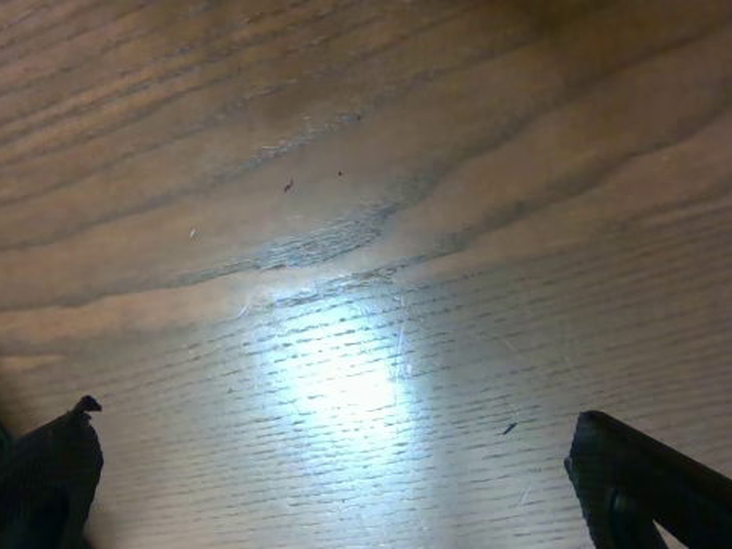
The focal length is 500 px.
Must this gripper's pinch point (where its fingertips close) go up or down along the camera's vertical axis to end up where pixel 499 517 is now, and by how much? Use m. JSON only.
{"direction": "down", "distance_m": 0.064}

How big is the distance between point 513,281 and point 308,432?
0.098 m

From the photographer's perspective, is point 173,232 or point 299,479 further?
point 299,479

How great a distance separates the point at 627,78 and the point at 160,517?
0.248 m

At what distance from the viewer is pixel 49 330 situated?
186 millimetres

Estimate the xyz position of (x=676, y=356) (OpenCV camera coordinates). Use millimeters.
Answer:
(103, 27, 171)

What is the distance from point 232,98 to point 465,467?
15.9 centimetres

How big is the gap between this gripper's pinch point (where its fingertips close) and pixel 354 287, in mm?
82

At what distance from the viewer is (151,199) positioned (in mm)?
163

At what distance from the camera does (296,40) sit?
0.467 ft

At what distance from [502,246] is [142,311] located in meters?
0.131

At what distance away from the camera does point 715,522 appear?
0.211 feet

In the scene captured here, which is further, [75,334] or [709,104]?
[75,334]

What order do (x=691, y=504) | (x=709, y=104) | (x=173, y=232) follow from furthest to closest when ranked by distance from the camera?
(x=173, y=232)
(x=709, y=104)
(x=691, y=504)

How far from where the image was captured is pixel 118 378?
0.633 ft

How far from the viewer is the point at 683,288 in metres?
0.162

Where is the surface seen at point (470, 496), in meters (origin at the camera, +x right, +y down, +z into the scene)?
(0.041, 0.089, 0.201)

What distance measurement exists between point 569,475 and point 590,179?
0.113 m

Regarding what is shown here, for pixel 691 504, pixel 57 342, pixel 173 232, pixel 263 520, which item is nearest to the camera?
pixel 691 504

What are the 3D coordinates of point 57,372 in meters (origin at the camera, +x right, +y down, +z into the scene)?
(-0.127, 0.041, 0.194)

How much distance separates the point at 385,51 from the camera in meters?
0.142

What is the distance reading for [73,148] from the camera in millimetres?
158

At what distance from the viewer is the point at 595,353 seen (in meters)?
0.173

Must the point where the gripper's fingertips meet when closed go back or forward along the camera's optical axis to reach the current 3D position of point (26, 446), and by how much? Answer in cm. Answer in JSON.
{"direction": "back", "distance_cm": 2.3}

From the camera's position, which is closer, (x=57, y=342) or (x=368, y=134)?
(x=368, y=134)

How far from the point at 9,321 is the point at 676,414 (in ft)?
0.826

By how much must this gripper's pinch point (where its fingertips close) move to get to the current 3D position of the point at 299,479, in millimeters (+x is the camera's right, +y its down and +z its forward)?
(-21, 51, 110)
